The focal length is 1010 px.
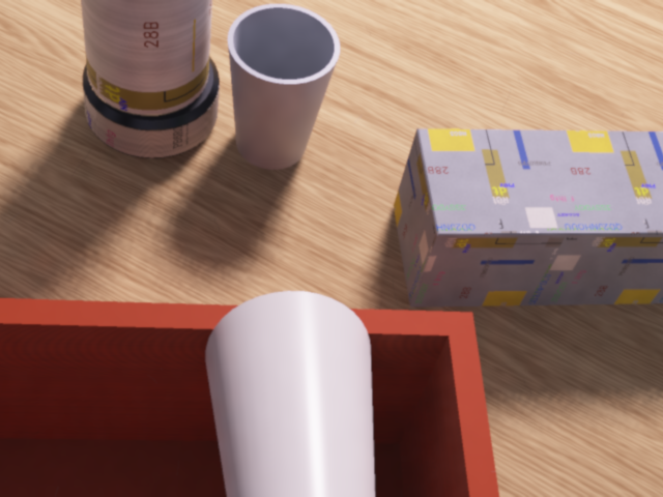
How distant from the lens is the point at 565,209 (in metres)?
0.56

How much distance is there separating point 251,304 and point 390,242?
212mm

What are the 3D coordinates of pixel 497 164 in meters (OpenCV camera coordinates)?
(0.093, -0.047, 0.569)

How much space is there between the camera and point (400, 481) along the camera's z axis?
0.53 m

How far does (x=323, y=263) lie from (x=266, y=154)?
79mm

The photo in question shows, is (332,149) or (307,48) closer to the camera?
(307,48)

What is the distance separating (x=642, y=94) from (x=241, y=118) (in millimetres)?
302

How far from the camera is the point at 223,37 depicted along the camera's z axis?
0.70 metres

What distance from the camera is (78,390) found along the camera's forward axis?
1.557 feet

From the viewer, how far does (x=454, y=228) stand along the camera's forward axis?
0.54m

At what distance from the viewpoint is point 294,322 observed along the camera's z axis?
41.1 cm

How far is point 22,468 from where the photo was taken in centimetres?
50.6

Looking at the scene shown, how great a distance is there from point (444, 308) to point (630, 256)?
109 mm

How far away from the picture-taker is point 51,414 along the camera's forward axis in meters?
0.49

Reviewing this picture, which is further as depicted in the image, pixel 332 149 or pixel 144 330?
pixel 332 149

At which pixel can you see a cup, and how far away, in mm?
(271, 103), 581 mm

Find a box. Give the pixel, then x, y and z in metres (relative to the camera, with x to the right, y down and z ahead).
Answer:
(576, 217), at (0.134, -0.017, 0.555)

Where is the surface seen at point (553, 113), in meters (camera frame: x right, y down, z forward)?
(0.154, -0.094, 0.704)
